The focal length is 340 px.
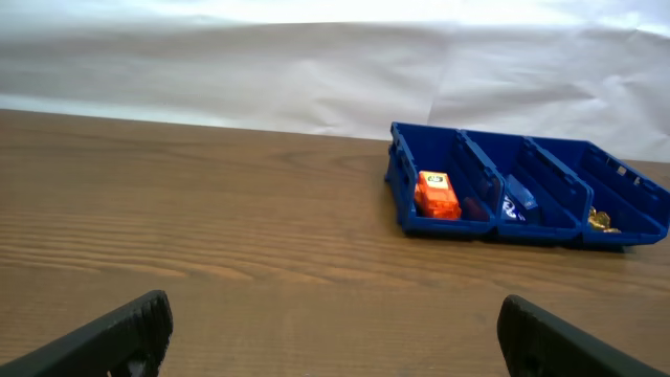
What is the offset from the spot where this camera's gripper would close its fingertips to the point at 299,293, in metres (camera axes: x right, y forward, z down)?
(-0.026, 0.217, 0.061)

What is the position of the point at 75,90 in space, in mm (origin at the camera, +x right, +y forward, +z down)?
(-432, 578, -170)

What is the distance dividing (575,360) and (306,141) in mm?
551

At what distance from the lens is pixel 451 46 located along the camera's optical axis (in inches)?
21.07

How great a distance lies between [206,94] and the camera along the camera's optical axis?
58.5 centimetres

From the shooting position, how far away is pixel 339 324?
11.41 inches

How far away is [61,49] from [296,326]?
0.589 m

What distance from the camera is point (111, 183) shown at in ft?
1.415

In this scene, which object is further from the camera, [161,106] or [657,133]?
[657,133]

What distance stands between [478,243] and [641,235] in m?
0.181

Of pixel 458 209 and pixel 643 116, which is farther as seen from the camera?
pixel 643 116

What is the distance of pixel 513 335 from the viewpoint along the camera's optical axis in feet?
0.274

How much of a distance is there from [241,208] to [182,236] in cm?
7.7

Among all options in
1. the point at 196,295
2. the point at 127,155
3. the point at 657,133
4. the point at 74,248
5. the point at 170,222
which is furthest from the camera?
the point at 657,133

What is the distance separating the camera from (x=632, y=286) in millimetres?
362

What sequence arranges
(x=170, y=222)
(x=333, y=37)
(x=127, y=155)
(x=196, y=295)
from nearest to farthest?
1. (x=196, y=295)
2. (x=170, y=222)
3. (x=127, y=155)
4. (x=333, y=37)

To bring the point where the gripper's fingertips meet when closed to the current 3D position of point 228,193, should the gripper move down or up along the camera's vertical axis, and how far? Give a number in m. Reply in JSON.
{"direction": "up", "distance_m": 0.031}

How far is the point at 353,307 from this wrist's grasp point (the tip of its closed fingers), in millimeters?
223

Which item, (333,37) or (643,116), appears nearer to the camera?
(333,37)

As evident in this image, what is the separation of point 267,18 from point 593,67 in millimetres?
540

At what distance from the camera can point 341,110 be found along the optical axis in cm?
59.5

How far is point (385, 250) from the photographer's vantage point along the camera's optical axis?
0.376m

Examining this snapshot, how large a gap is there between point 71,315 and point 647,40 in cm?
84.0

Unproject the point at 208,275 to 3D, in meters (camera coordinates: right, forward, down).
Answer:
(-0.112, 0.321, 0.082)

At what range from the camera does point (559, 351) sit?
6.7 centimetres

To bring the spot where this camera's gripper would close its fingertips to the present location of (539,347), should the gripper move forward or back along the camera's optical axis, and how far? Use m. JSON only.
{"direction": "back", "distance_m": 0.024}

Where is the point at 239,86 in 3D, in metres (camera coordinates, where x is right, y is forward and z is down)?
(-0.151, 0.578, -0.176)
